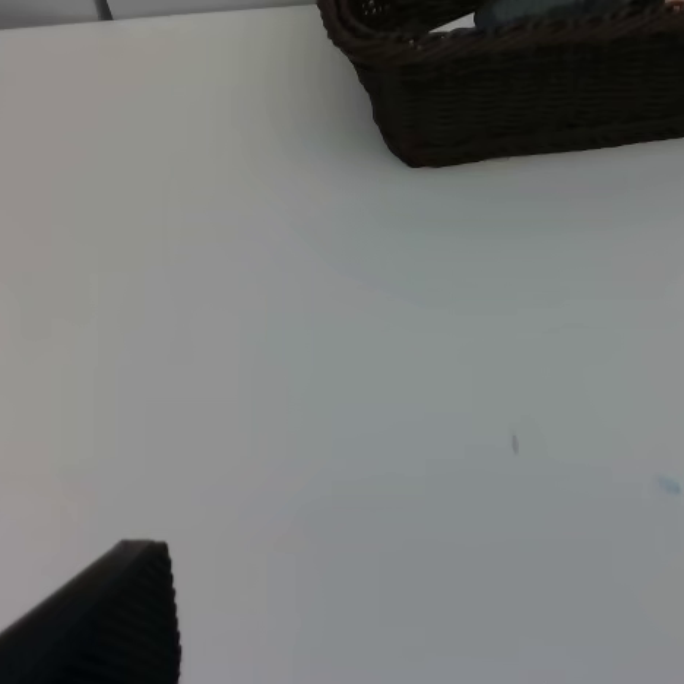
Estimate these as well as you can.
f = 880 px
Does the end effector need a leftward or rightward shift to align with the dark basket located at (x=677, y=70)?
right
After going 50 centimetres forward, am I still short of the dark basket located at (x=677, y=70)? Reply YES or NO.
NO
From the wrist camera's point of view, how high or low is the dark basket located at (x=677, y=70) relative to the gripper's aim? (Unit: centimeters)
2.8 centimetres up
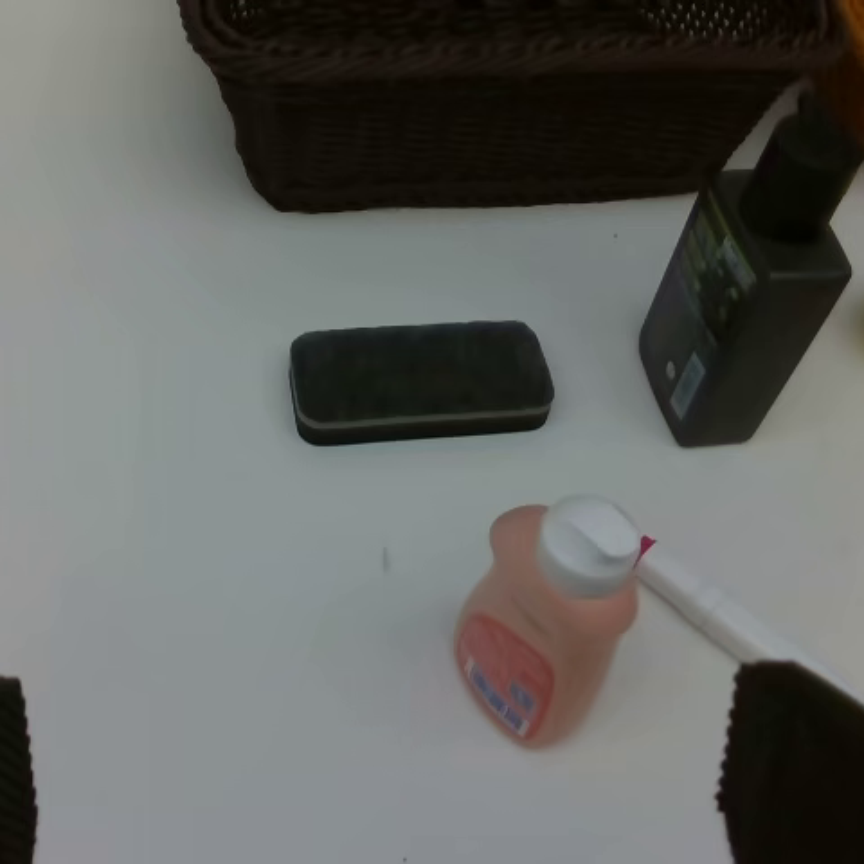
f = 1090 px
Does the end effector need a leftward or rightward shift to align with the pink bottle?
right
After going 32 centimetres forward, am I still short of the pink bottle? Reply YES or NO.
NO
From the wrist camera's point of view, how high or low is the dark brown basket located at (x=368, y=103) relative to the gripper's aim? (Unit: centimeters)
2.8 centimetres up
